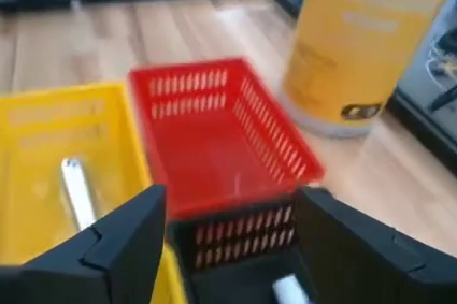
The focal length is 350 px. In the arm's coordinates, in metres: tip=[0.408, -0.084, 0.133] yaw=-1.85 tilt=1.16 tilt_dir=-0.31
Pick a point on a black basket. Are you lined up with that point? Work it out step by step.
Black basket: at (240, 281)
Spot straight below the gripper: below the image
Gap right in the image ≈ 0.023 m
Gap up in the image ≈ 0.037 m
Image right, in the arm's axes = (cos(yaw), sin(yaw)) = (cos(-1.85), sin(-1.85)) = (-0.276, -0.961)
Image up, in the arm's axes = (-sin(yaw), cos(yaw)) = (0.961, -0.276)
Move = gap right × image right + gap up × image up = 0.023 × (-0.276, -0.961) + 0.037 × (0.961, -0.276) = (0.029, -0.032) m
New position = tip + move = (0.408, -0.084) + (0.029, -0.032) = (0.437, -0.116) m
Length of the move = √(0.029² + (-0.032)²) = 0.043 m
Lined up (within 0.02 m)? 0.043 ≥ 0.02, so no
